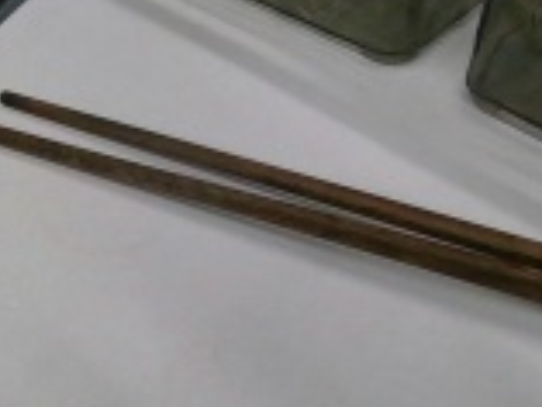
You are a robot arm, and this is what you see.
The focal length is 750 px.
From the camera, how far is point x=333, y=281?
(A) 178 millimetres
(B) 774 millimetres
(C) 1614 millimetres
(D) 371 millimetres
A
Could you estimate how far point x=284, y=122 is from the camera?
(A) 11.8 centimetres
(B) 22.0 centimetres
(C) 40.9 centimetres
B
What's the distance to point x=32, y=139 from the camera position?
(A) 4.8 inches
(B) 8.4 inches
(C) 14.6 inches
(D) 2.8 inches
B
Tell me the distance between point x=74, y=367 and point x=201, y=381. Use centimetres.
2.9 centimetres
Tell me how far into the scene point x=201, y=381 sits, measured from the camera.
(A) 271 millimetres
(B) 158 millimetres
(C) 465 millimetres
B
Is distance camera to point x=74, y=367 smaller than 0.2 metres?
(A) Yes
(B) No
A
